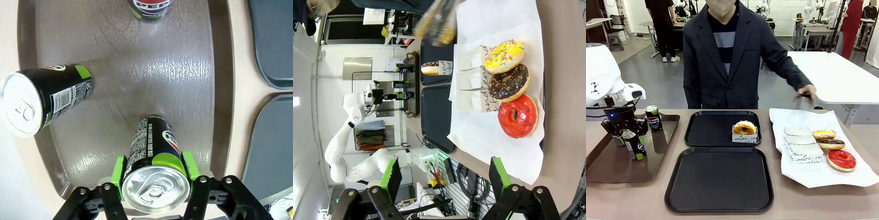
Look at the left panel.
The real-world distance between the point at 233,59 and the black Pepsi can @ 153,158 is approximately 15.4 centimetres.
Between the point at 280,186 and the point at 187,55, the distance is 37.9 centimetres.
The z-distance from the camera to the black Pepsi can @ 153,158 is 11.2 centimetres.
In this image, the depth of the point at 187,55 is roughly 20.0 centimetres.
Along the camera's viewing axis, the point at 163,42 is 19.5 centimetres out.
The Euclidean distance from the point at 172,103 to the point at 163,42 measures 8.1 centimetres.
